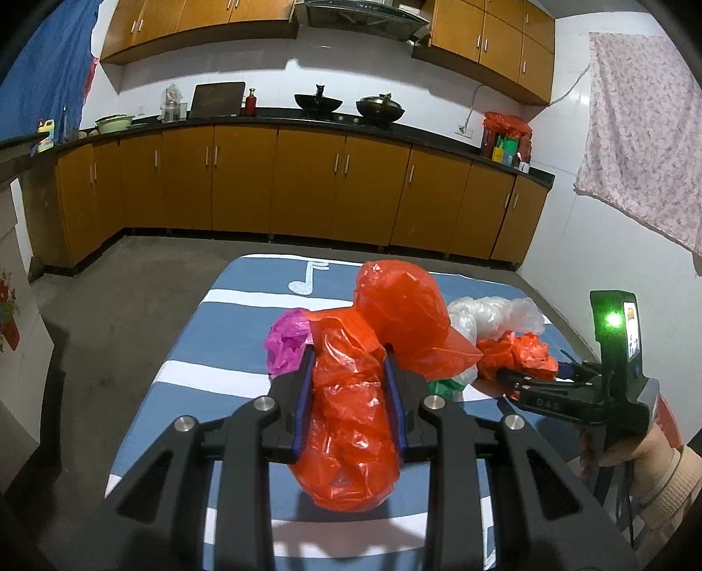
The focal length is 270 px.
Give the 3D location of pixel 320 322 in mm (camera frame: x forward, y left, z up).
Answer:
(110, 12, -14)

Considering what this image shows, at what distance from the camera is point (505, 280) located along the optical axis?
1.69m

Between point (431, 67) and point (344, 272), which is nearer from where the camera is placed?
point (344, 272)

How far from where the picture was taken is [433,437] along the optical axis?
0.06m

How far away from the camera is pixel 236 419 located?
6.6 centimetres

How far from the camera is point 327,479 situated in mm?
74

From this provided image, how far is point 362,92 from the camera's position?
1.59 meters

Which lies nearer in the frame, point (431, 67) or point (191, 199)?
point (191, 199)

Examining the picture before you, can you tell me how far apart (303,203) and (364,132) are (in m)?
0.53

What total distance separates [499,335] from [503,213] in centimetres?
174.0

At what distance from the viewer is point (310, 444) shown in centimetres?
8.3

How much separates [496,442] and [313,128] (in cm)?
150.8

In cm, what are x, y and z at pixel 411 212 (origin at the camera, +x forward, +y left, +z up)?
(156.7, -37.7, 44.9)

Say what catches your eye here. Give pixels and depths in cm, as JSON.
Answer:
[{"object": "blue striped table", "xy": [184, 347], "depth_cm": 23.0}]

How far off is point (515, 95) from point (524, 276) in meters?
1.53

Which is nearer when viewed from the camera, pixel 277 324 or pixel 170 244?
pixel 277 324

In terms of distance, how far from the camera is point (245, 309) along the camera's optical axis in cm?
29.9

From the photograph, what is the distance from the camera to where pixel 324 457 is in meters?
0.08
